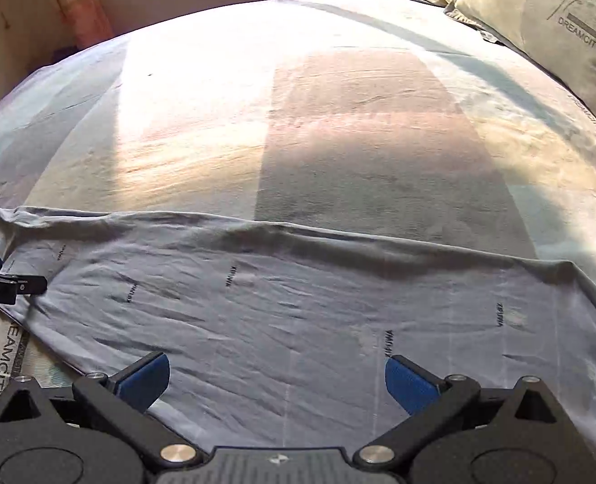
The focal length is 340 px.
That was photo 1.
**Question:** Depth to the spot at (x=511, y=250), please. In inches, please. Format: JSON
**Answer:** {"result_in": 9.5}

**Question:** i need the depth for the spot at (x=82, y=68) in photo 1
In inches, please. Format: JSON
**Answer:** {"result_in": 30.1}

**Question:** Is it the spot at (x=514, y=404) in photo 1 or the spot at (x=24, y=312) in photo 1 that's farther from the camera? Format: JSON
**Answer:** {"result": "spot at (x=24, y=312) in photo 1"}

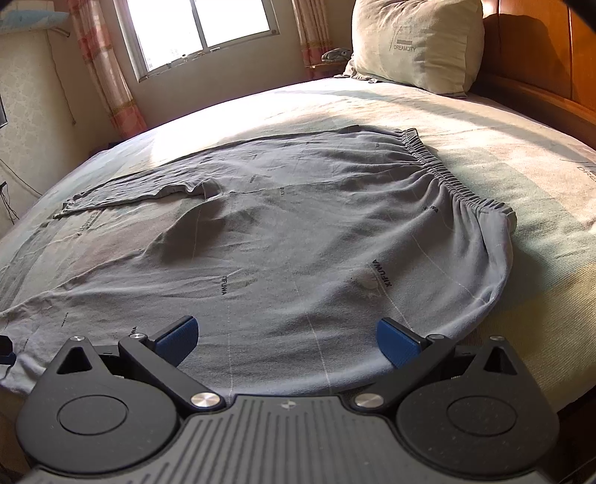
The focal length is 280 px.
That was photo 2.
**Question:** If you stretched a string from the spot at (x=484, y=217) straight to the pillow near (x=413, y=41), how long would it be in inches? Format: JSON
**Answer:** {"result_in": 27.9}

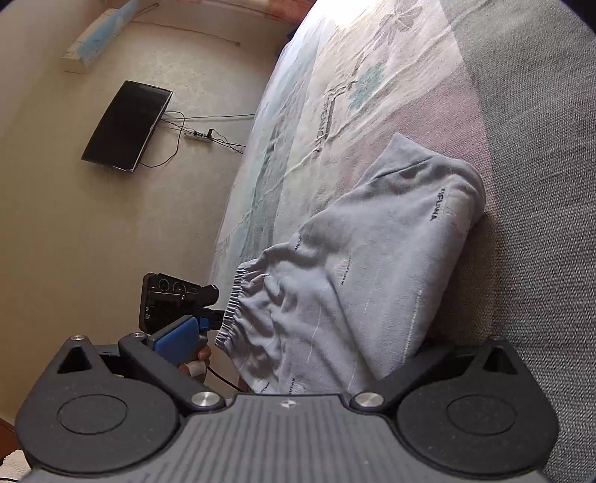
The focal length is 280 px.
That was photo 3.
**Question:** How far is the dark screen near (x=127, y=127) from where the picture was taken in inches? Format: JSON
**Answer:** {"result_in": 60.7}

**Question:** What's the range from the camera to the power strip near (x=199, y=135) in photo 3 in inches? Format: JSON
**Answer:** {"result_in": 71.3}

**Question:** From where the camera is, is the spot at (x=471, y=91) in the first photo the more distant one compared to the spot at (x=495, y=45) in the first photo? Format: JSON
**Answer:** {"result": false}

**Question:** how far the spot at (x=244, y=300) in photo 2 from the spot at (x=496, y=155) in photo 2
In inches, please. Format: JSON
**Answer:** {"result_in": 13.6}

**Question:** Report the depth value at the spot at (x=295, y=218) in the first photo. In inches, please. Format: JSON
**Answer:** {"result_in": 10.9}

